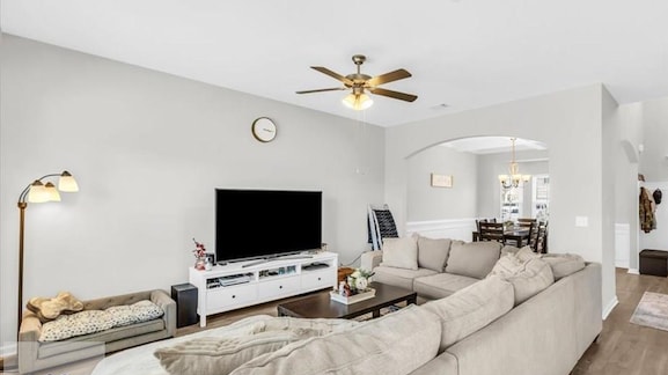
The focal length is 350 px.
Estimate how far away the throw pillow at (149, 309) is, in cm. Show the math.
Opposite edges: (133, 311), (163, 311)
True span: about 27.4 cm
Apparent span = 163 - 133 = 30 px
Depth = focal length * true span / apparent span = 350 * 27.4 / 30 = 319.7 cm
